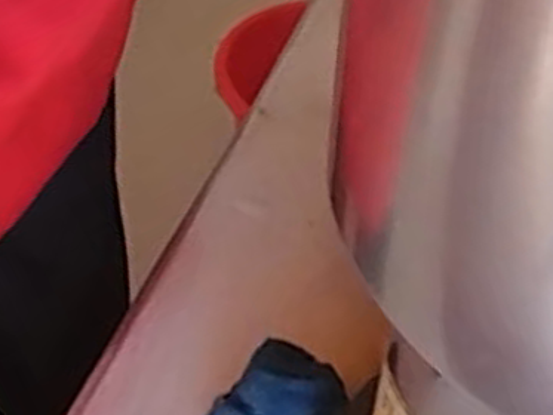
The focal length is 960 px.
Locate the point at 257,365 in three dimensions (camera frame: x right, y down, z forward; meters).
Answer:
(-0.011, 0.089, 0.542)

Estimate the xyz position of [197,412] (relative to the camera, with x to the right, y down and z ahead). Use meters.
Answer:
(-0.047, 0.123, 0.574)

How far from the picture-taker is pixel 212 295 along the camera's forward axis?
2.117ft

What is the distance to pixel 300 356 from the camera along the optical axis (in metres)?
0.571

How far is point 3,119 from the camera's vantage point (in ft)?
1.793

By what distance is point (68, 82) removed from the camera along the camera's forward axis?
0.580 metres

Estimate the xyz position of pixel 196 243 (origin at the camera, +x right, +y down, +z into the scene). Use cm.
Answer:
(-5.6, 2.5, 67.2)

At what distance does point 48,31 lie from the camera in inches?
20.98

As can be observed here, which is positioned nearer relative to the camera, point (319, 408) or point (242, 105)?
point (319, 408)

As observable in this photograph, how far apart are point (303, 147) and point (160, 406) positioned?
25.0 cm

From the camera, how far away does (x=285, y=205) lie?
69.2 cm

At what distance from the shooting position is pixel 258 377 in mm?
537

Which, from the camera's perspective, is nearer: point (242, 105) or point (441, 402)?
point (441, 402)

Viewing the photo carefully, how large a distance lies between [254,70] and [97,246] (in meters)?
0.352

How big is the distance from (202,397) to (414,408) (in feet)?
0.821

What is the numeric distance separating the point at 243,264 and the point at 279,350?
0.108 meters

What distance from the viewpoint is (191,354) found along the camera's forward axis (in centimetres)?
60.8

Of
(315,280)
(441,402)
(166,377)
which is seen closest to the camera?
(441,402)

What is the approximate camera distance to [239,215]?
2.238 feet

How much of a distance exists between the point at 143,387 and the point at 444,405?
291mm

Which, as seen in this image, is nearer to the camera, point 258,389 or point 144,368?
point 258,389

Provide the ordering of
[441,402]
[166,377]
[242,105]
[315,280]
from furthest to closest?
[242,105]
[315,280]
[166,377]
[441,402]

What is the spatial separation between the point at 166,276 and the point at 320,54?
28.5 centimetres
